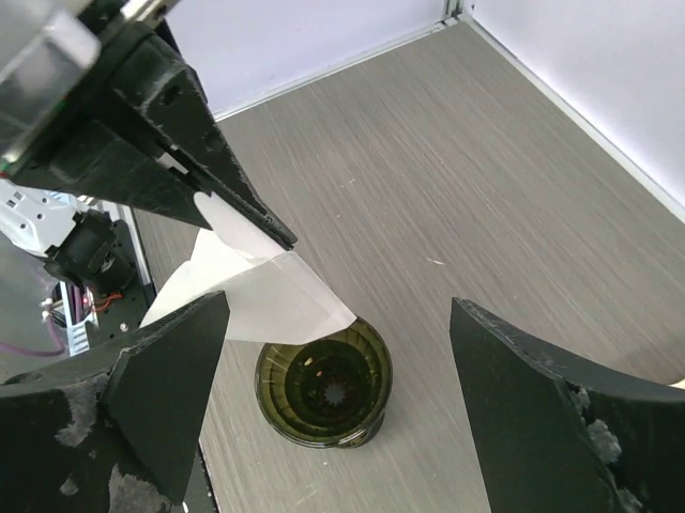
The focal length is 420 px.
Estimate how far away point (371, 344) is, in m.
0.34
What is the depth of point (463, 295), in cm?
55.4
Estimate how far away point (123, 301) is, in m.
0.59
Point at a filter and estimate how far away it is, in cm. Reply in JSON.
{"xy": [258, 294], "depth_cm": 19.0}
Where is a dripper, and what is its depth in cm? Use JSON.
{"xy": [323, 378], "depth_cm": 38.8}
